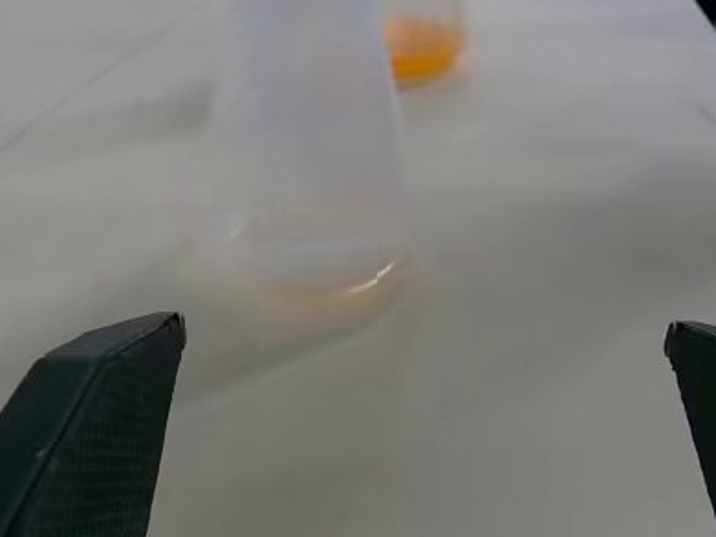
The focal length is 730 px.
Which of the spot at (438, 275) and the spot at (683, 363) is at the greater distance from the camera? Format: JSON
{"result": "spot at (438, 275)"}
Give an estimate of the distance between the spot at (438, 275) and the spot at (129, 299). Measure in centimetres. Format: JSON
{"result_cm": 11.5}
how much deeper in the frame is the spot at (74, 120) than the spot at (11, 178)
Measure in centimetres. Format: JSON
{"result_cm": 6.0}
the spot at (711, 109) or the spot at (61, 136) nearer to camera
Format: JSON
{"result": "spot at (61, 136)"}
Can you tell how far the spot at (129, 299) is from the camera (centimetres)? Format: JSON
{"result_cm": 26.3}
